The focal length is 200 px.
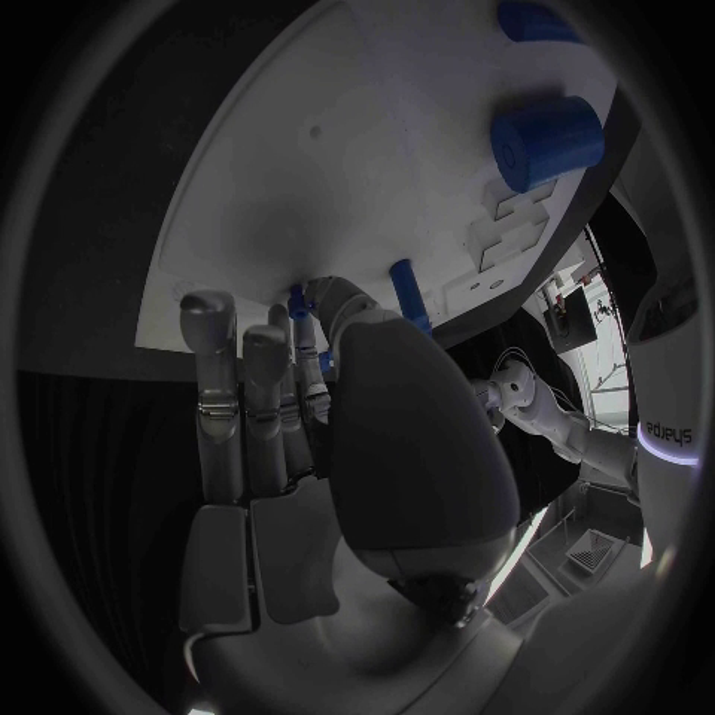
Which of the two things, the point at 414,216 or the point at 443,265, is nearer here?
the point at 414,216

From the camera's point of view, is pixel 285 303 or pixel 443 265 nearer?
pixel 285 303

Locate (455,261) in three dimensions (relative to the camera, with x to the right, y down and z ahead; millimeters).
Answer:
(99, -74, 173)

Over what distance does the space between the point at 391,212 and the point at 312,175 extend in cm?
4.4

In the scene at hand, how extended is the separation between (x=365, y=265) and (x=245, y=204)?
7.8cm

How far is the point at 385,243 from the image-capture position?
4.28 inches

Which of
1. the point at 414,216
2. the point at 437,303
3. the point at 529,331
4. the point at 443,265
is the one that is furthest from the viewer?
the point at 529,331

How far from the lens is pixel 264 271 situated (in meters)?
0.096

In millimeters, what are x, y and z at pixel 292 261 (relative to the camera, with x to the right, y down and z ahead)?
(-31, -39, 97)

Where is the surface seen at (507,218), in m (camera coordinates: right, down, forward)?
(0.110, -0.079, 0.106)

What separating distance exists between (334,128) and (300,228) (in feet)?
0.127

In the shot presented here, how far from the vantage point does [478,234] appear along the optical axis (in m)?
0.127

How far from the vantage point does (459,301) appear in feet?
0.893

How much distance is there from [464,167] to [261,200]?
0.344 ft

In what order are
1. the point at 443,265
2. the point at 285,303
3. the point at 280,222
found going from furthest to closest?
the point at 443,265, the point at 285,303, the point at 280,222

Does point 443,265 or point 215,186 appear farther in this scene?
point 443,265

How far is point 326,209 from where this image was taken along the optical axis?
77 millimetres

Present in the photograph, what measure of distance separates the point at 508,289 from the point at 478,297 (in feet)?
0.310

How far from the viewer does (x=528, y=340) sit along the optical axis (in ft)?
3.599

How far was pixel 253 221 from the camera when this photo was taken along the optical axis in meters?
0.068

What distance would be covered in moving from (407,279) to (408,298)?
0.036 ft

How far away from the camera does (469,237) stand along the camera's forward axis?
0.462 ft

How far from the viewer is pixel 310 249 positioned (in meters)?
0.094
